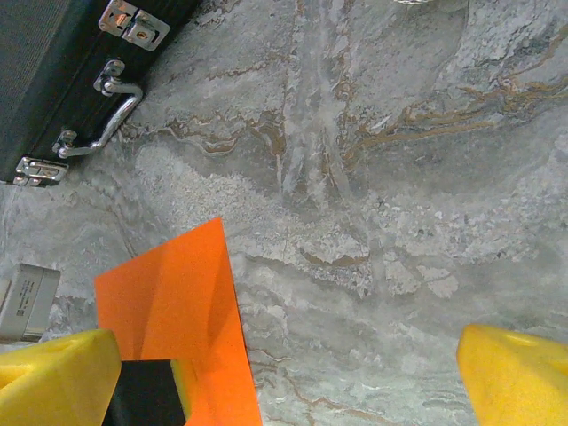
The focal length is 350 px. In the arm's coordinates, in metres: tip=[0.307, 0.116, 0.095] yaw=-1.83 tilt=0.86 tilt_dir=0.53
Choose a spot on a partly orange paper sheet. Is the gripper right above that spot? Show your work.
Partly orange paper sheet: at (169, 306)
Going straight down, the gripper lands at: (402, 306)
Offset right in the image ≈ -0.180 m
Offset up in the image ≈ -0.013 m
Image right, in the arm's axes = (cos(yaw), sin(yaw)) = (cos(-1.83), sin(-1.83)) = (-0.256, -0.967)
Image up, in the arm's axes = (-sin(yaw), cos(yaw)) = (0.967, -0.256)
Move = offset right * image right + offset up * image up = -0.180 * (-0.256, -0.967) + (-0.013) * (0.967, -0.256) = (0.034, 0.177) m
New position = tip + move = (0.307, 0.116) + (0.034, 0.177) = (0.341, 0.293) m
Length of the move = sqrt(0.034^2 + 0.177^2) = 0.180 m
Lined up (within 0.02 m)? 0.180 >= 0.02, so no
